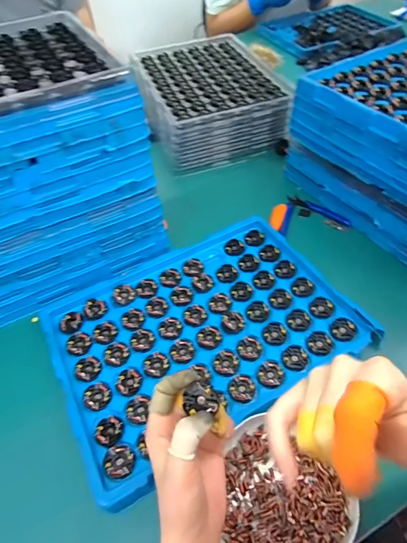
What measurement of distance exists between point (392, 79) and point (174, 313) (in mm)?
500

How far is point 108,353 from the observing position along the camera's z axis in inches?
17.67

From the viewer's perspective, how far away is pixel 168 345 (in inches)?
17.70

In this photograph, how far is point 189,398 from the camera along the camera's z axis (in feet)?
0.96

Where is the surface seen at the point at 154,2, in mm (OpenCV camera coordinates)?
(-212, -1176, 1542)

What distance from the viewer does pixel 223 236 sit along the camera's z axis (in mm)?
579

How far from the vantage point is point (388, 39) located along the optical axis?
95.8 cm

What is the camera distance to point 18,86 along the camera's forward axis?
15.04 inches

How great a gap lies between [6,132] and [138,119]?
0.14 m

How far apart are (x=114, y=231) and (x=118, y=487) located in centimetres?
30.6

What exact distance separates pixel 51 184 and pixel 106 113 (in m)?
0.10

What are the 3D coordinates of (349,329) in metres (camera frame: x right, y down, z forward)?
(0.186, 0.074, 0.450)

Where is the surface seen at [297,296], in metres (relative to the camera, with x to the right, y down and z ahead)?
(0.132, 0.035, 0.493)

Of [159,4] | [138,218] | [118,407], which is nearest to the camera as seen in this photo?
[118,407]

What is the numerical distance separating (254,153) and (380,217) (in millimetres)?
306

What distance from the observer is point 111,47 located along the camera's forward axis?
5.654 feet

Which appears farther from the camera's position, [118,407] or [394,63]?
[394,63]

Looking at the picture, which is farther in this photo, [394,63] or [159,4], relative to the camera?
[159,4]

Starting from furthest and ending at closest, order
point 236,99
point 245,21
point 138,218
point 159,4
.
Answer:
point 159,4 → point 245,21 → point 236,99 → point 138,218

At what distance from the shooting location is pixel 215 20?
1292 millimetres

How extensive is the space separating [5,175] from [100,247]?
152 mm

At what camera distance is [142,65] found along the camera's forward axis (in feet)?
2.70

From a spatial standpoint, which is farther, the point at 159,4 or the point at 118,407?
the point at 159,4
